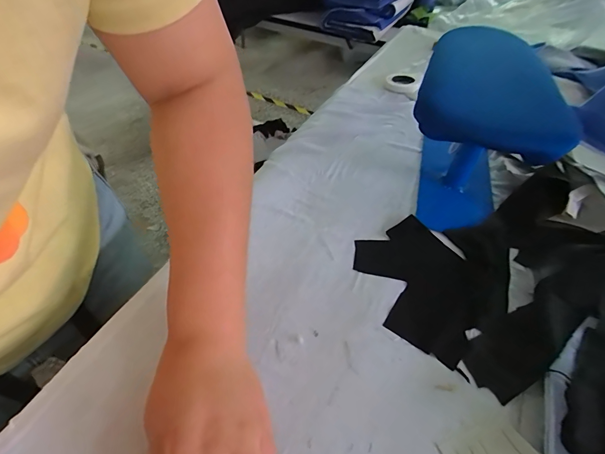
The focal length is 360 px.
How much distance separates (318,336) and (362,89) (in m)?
0.465

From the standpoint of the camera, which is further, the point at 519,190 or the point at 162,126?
the point at 519,190

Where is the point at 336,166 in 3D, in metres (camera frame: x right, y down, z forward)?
(0.045, -0.079, 0.465)

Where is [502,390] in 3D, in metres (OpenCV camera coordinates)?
(0.155, 0.126, 0.275)

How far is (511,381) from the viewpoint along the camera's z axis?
27.8cm

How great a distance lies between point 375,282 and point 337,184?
14.9cm

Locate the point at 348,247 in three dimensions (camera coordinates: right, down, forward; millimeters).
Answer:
(48, 22, 375)

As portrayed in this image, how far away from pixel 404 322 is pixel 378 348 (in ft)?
0.114

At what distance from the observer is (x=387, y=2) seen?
3.196 feet

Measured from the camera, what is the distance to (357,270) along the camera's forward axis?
353 millimetres

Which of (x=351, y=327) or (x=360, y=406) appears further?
(x=351, y=327)

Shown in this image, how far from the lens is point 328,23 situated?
99.0 centimetres

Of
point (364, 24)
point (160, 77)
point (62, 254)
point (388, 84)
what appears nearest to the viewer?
point (160, 77)

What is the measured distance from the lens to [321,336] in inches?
12.15

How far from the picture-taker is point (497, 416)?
0.266 metres

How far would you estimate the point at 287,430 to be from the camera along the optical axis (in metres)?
0.257

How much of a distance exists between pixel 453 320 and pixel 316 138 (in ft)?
0.983

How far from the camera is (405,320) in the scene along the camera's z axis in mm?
318

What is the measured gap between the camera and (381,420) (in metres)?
0.263

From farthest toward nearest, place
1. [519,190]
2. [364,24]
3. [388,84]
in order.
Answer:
1. [364,24]
2. [388,84]
3. [519,190]

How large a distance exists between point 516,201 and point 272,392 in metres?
0.336

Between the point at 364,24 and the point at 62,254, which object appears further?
the point at 364,24

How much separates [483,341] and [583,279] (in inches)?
4.56
